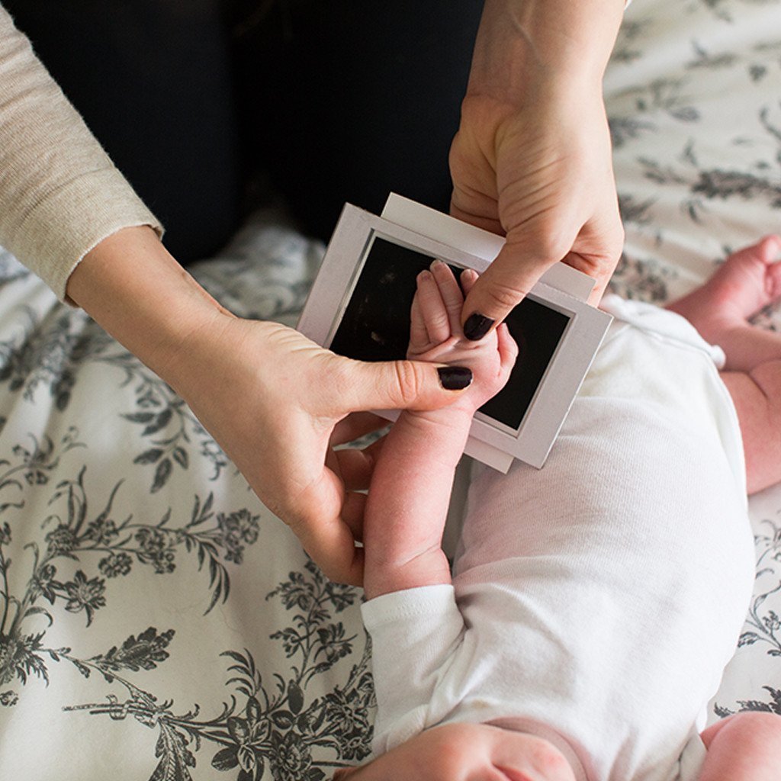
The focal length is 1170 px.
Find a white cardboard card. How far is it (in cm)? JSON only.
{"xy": [383, 319], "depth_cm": 50.7}
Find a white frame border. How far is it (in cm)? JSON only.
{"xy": [544, 293], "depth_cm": 49.5}
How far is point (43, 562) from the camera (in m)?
0.502
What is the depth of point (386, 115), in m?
0.626
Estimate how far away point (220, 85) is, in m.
0.620
